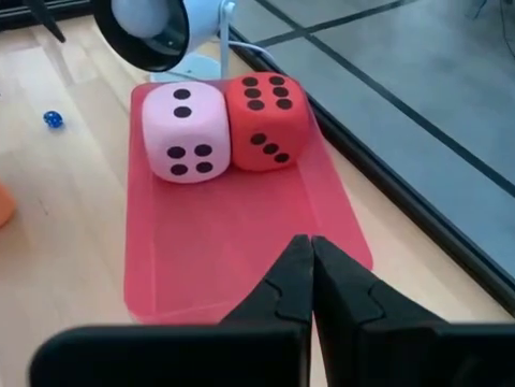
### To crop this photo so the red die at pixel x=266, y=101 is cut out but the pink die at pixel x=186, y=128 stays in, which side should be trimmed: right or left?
right

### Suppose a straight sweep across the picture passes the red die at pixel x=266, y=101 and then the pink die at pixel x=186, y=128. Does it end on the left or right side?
left

